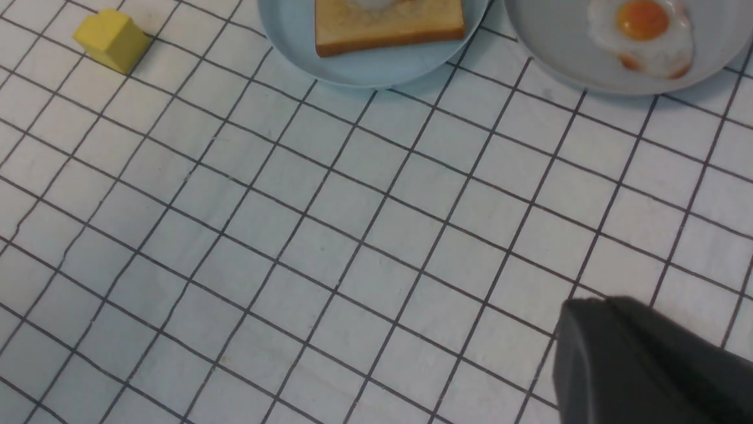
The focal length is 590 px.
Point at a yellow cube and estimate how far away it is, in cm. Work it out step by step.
Location: (111, 38)
Edge pixels: (94, 60), (130, 17)
Apparent size = sqrt((130 - 94)^2 + (60 - 17)^2) = 56 px
Physical size: about 4.8 cm
Distance = focal length * physical size / apparent size = 590 * 4.8 / 56 = 50.6 cm
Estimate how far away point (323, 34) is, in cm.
46.2
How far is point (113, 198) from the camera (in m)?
0.46
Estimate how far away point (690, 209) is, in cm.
40.6
